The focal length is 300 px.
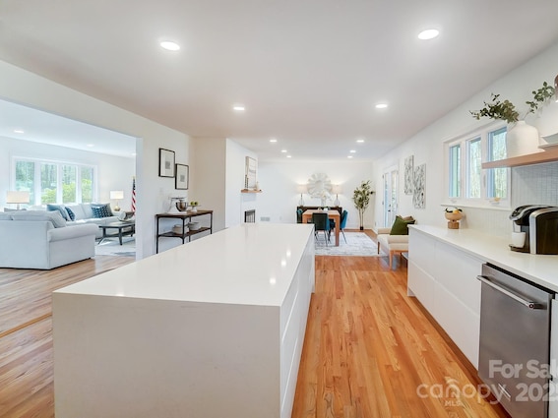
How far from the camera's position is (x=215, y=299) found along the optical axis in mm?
1084

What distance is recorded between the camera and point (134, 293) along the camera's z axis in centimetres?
115

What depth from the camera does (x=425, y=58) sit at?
7.93ft

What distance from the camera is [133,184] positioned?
34.0 feet

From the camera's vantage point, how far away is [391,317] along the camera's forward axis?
3.06 meters

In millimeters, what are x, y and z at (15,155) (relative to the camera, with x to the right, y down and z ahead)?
(-6268, -1263, 7098)

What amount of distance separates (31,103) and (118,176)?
313 inches

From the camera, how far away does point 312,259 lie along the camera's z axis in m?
3.42

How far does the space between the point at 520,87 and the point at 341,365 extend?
2.70 m

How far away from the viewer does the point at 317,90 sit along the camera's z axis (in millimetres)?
3228

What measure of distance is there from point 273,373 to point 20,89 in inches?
132

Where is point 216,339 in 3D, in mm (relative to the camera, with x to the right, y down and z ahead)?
(-221, 459, 1056)

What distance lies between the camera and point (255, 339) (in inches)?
40.6

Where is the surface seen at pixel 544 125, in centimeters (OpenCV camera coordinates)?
(197, -62, 226)

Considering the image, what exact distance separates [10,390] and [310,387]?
1876mm

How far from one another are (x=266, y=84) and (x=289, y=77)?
30cm

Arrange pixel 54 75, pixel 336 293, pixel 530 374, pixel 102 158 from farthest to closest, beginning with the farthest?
pixel 102 158
pixel 336 293
pixel 54 75
pixel 530 374

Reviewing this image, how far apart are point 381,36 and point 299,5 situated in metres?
0.69

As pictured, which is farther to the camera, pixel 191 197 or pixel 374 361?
pixel 191 197

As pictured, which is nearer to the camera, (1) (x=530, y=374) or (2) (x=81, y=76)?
(1) (x=530, y=374)

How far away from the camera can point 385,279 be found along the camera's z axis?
14.4 ft

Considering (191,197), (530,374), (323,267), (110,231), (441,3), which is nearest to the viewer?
(530,374)
